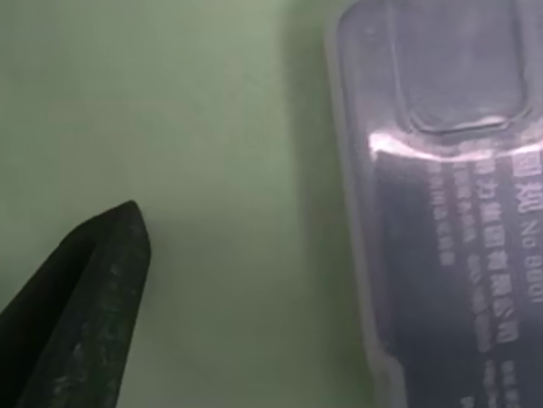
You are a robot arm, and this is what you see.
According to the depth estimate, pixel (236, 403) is 11.9 centimeters from the camera.
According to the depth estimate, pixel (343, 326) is 11.8 centimeters from the camera.
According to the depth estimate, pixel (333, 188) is 11.6 centimeters from the camera.
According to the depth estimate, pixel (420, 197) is 11.1 centimeters from the camera.
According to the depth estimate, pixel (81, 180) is 11.9 centimeters from the camera.
